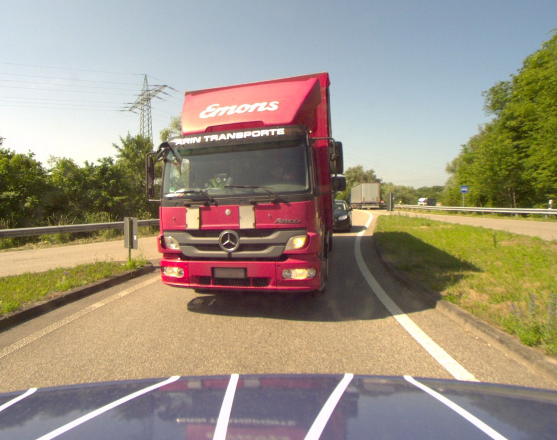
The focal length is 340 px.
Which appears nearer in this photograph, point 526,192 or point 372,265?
point 372,265

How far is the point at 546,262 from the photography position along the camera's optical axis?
7.88 metres

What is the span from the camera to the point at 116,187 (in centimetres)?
2527

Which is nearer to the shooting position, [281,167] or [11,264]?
[281,167]

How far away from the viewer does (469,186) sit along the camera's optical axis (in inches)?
1476

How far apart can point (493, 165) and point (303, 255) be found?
117 ft

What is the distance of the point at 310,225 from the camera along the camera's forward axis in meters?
4.13

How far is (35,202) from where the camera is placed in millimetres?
16922

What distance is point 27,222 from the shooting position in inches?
711

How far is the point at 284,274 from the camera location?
14.3ft

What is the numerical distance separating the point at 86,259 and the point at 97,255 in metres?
0.82

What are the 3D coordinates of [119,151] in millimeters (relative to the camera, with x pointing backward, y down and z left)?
(-30892, -6716, 15727)

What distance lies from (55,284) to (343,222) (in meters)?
11.6

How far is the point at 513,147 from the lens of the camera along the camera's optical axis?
34207mm

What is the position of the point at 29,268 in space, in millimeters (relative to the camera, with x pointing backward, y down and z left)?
(-8575, 1359, 6958)

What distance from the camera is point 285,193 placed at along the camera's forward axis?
5.08m

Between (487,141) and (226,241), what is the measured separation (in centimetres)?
4328

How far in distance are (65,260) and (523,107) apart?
123 ft

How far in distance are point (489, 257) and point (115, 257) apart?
1031cm

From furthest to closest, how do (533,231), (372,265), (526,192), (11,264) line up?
(526,192)
(533,231)
(11,264)
(372,265)

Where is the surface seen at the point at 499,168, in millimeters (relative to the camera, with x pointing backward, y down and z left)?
(-33413, -4782, -19583)

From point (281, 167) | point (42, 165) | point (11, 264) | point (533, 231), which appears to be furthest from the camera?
point (42, 165)

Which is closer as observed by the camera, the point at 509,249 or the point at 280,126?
the point at 280,126
